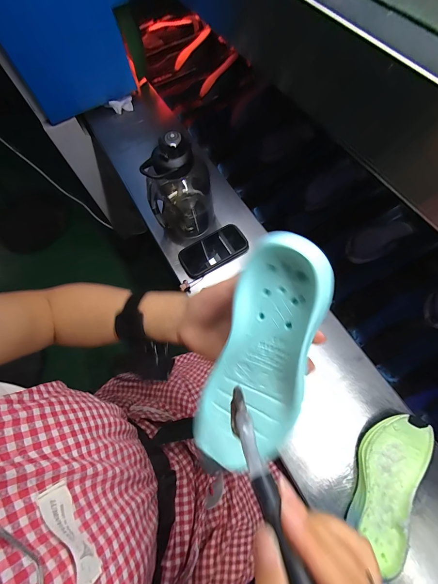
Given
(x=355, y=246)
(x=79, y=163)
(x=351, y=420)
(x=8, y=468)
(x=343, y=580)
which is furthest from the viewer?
(x=79, y=163)

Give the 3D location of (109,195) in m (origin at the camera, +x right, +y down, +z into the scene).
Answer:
(-0.523, -0.459, 1.325)

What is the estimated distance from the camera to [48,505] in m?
0.188

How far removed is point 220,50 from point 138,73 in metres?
0.332

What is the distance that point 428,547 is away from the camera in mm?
428

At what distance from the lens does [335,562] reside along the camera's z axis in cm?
13.5

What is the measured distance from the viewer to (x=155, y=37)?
1017 mm

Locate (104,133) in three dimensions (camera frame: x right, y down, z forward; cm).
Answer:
(-38.8, -53.8, 94.1)

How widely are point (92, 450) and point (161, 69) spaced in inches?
49.26

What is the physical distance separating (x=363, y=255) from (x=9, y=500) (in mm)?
663

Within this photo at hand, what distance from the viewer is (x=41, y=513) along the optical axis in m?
0.183

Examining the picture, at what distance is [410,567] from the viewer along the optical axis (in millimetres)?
410

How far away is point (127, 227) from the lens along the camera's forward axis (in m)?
1.513

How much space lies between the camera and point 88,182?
1.245 m

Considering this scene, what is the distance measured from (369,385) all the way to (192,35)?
130.8 cm

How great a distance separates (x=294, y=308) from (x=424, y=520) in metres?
0.491

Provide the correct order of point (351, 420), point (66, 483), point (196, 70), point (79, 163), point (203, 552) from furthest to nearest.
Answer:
point (79, 163)
point (196, 70)
point (351, 420)
point (203, 552)
point (66, 483)

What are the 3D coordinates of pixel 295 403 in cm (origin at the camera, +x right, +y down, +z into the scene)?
(6.0, 8.8, 22.0)

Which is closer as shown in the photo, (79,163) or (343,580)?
(343,580)

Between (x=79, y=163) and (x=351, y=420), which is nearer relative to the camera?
(x=351, y=420)

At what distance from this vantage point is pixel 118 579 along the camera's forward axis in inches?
8.04

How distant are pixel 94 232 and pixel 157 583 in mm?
1585

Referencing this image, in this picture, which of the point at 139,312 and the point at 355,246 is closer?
the point at 139,312
